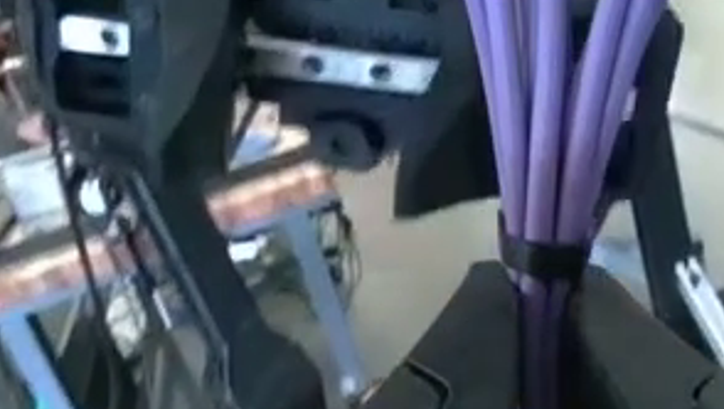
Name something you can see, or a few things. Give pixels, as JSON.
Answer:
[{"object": "dark tie", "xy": [533, 255]}]

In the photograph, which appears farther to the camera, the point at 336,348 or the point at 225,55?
the point at 336,348

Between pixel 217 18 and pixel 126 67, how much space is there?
53 millimetres

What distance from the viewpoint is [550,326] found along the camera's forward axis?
0.301ft

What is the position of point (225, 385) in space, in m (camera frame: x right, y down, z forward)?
(-0.097, 0.133, 0.612)

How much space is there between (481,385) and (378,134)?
7.30 inches

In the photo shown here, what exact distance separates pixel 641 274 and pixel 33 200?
167.0 cm

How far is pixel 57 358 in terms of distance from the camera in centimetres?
178.9

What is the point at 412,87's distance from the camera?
0.24m

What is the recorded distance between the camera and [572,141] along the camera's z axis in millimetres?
90

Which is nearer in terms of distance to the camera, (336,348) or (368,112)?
(368,112)

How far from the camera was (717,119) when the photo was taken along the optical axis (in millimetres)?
3356

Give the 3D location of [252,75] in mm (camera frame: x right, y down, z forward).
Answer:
(-32, -39, 245)

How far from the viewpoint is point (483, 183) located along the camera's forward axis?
223 millimetres

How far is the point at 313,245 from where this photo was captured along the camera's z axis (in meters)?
1.79

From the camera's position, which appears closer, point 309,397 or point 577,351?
point 577,351

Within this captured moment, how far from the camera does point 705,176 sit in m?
2.97

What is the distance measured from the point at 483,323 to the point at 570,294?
0.01 metres
